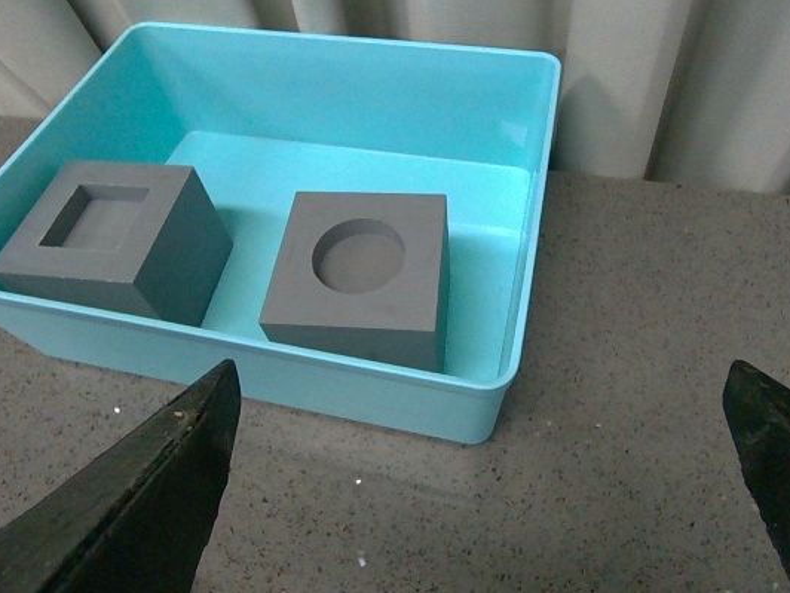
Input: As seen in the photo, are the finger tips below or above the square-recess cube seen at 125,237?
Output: In the photo, the finger tips are below the square-recess cube seen at 125,237.
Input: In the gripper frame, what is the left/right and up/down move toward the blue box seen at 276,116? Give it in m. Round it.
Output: In the end effector's frame, pointing the fingers straight at the blue box seen at 276,116 calls for a shift of 0.13 m to the left and 0.08 m down.
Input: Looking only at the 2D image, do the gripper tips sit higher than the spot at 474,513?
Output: Yes.
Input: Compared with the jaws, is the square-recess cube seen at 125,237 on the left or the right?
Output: From what I can see, left.
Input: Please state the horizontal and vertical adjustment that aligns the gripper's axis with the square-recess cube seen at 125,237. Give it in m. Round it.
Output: Move the gripper 0.18 m to the left and 0.09 m down.
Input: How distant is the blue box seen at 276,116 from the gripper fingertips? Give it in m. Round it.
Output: The gap is 0.41 m.
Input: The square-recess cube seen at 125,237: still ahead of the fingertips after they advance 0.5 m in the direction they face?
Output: no
